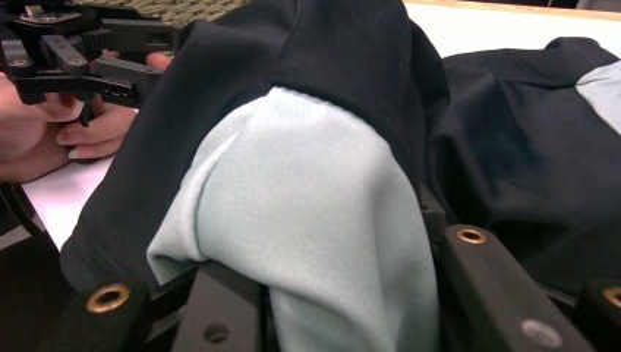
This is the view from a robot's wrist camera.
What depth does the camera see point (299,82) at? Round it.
7 centimetres

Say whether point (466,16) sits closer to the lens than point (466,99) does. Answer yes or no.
no

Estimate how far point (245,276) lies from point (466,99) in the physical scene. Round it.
13 centimetres

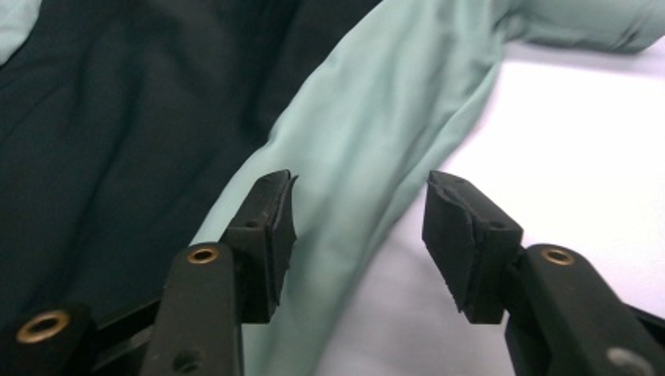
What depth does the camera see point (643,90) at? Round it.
15 centimetres

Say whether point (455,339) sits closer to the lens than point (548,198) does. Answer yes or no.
yes

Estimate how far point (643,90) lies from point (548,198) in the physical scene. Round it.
8 centimetres

